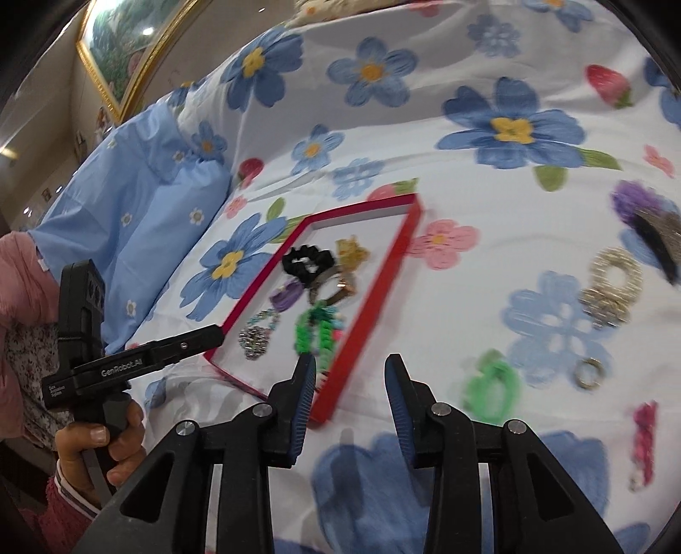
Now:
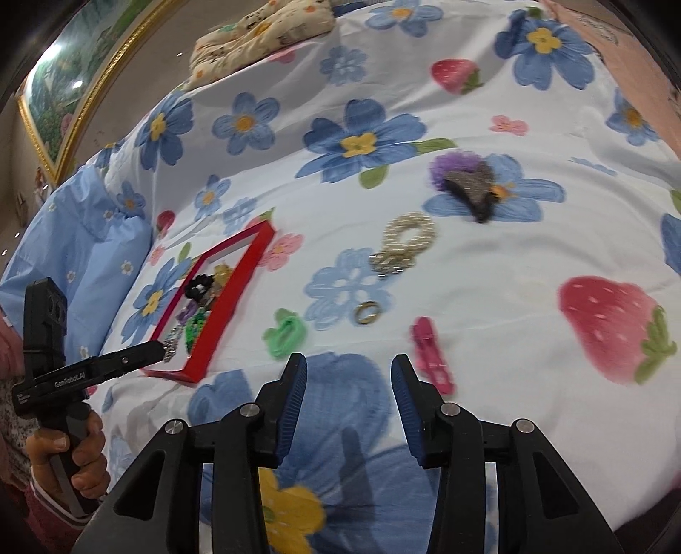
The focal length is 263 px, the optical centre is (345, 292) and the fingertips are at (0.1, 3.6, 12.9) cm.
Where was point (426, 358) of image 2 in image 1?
[646, 447]
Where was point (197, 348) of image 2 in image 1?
[331, 373]
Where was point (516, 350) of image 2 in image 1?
out of view
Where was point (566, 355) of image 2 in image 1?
out of view
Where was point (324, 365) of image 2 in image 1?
[565, 450]
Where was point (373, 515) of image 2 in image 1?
out of view
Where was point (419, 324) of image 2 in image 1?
[651, 409]
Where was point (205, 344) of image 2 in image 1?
[341, 366]
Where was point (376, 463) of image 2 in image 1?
out of view
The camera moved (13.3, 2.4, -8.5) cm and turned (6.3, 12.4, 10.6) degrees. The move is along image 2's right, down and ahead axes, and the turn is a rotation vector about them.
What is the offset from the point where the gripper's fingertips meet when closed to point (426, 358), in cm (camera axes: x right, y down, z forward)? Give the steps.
Same point in image 1: (646, 447)
Lens distortion: too large to triangulate
Estimated depth ~ 16.7 cm
Right of the camera ~ 5.4 cm
Down from the camera ~ 4.5 cm
Offset = (right, down, depth) - fingertips = (5.4, 4.5, 16.7) - (0.1, 3.6, 12.9) = (5.3, 0.9, 3.8) cm
If I closed now, would that point be between the fingertips? no
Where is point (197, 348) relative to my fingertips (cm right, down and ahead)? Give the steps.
Same point in image 1: (331, 373)
Lens distortion: too large to triangulate
Estimated depth ~ 26.4 cm
Right of the camera ~ -17.2 cm
Down from the camera ~ 6.5 cm
Offset = (right, down, depth) - fingertips = (-17.2, 6.5, 26.4) - (0.1, 3.6, 12.9) = (-17.3, 2.9, 13.5) cm
If I closed now, would that point be between the fingertips? no
